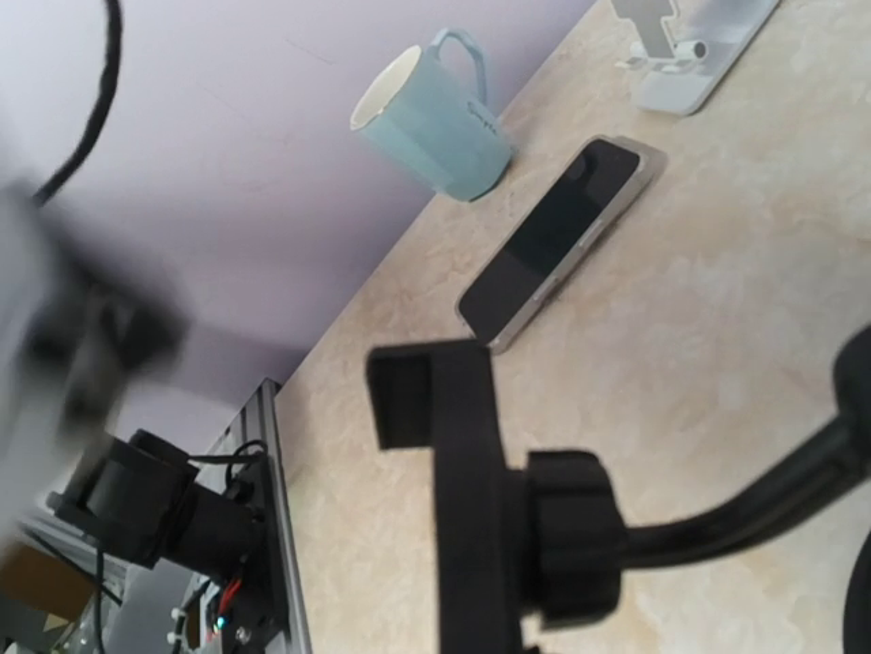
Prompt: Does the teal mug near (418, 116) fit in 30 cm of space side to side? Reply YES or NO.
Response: YES.

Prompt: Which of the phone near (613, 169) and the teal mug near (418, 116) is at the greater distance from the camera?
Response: teal mug

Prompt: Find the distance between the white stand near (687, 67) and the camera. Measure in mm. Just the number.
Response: 387

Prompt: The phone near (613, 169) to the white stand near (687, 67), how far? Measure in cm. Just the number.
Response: 7.8

